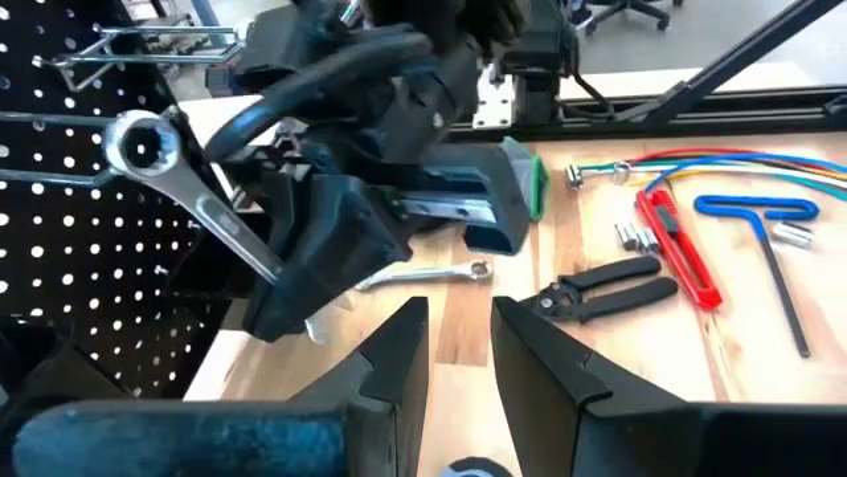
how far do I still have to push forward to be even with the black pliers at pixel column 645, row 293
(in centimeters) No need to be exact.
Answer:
About 23 cm, forward only.
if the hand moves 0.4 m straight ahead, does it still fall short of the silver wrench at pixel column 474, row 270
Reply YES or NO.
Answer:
NO
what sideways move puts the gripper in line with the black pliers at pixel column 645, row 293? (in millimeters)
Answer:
Just about 177 mm to the right.
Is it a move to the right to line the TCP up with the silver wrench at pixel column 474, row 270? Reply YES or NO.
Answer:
YES
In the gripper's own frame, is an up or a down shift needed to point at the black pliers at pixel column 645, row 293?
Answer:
In gripper coordinates, pointing straight at the black pliers at pixel column 645, row 293 requires the gripper to move down.
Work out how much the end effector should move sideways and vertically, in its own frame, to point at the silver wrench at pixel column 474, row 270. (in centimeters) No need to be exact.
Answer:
Move the gripper 4 cm to the right and 12 cm down.
